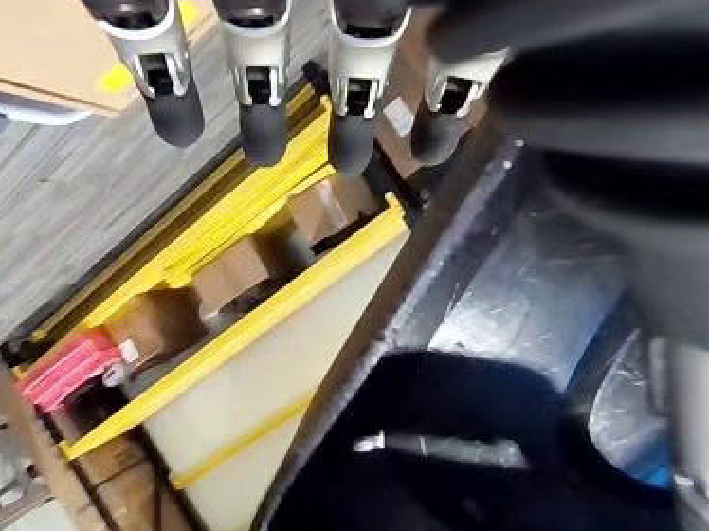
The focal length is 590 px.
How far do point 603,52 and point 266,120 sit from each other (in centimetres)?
13.3

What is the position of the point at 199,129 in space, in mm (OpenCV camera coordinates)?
(-47, -41, 183)

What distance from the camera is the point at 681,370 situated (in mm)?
112

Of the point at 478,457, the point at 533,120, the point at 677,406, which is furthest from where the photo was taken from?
the point at 478,457

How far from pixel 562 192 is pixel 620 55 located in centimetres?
2.1

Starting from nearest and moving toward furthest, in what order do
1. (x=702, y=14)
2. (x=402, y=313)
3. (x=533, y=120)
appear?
(x=702, y=14) → (x=533, y=120) → (x=402, y=313)

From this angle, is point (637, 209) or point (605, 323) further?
point (605, 323)

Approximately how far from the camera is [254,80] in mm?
173

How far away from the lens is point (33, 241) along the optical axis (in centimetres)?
183.1

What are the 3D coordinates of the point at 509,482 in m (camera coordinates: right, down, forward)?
(0.072, 0.102, 0.277)

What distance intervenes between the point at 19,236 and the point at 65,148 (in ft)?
1.284

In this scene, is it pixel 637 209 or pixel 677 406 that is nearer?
pixel 637 209

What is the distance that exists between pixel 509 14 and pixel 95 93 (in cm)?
48.8

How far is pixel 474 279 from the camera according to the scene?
0.812 ft

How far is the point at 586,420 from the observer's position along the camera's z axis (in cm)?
26.8

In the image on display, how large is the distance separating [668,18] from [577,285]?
19.8 cm

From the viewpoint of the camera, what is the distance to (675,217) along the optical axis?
0.073 meters

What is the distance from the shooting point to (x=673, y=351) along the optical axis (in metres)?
0.108

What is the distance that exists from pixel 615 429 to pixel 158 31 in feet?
0.798

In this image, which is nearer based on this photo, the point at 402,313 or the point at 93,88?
the point at 402,313

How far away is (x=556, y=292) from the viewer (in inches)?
9.70

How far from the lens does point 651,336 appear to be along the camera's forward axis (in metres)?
0.113

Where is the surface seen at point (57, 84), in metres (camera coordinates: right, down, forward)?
(-0.224, -0.136, 0.446)
